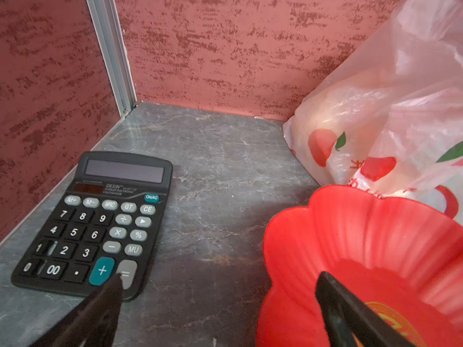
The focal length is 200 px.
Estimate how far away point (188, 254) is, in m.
0.212
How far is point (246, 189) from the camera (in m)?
0.281
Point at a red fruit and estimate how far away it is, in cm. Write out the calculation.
Location: (376, 168)
Opposite edges: (378, 158), (378, 179)
Apparent size = 179 - 158 = 21 px
Physical size ≈ 2.3 cm
Depth = focal length × physical size / apparent size = 200 × 2.3 / 21 = 21.9 cm
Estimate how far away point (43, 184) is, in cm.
30.5
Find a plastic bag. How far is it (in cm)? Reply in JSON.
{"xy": [394, 129], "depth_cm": 17.8}
